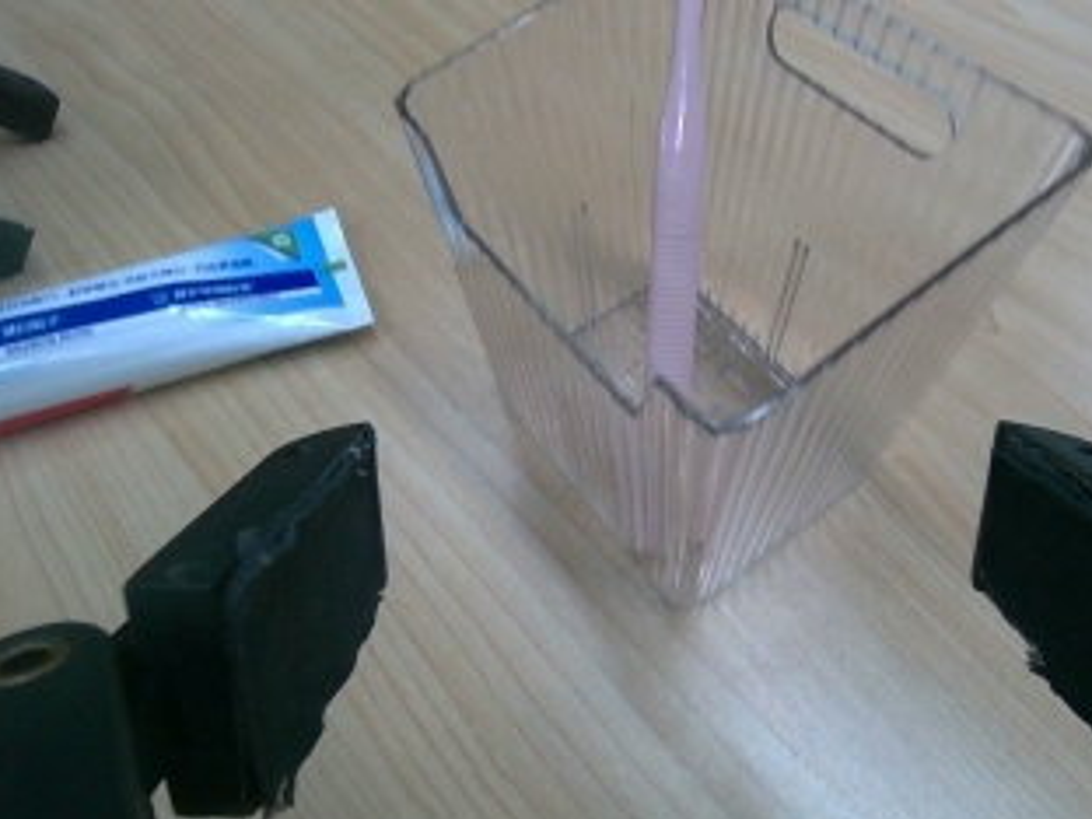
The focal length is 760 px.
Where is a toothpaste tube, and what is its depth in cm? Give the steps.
Location: (57, 351)
Edge pixels: (91, 278), (125, 395)
Span in pixels = √((125 − 91)² + (395 − 278)²) = 122 px
Physical span ≈ 4.0 cm
Distance = focal length × physical span / span in pixels = 760 × 4.0 / 122 = 24.9 cm
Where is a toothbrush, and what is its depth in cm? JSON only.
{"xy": [680, 208], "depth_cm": 19.5}
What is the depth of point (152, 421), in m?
0.246
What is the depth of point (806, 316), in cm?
22.7
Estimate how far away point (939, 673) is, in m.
0.198
